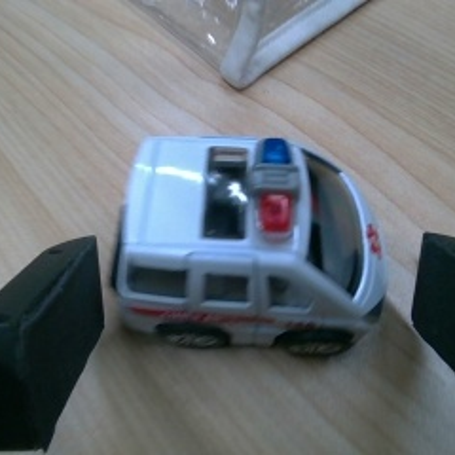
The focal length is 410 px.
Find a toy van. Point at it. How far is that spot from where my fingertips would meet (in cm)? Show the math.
Where the fingertips would meet: pixel (255, 251), depth ≈ 11.2 cm
Toy van: pixel (249, 249), depth ≈ 7.9 cm
Ahead = object depth - fingertip depth = 7.9 - 11.2 = -3.3 cm
Right of the fingertips ≈ -0.4 cm
Down from the fingertips ≈ -0.2 cm
Total distance = √(ahead² + right² + down²) = √((-3.3)² + (-0.4)² + (-0.2)²) = 3.3 cm
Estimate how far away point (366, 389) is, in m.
0.098
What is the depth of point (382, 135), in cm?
13.4
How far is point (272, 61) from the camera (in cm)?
14.5
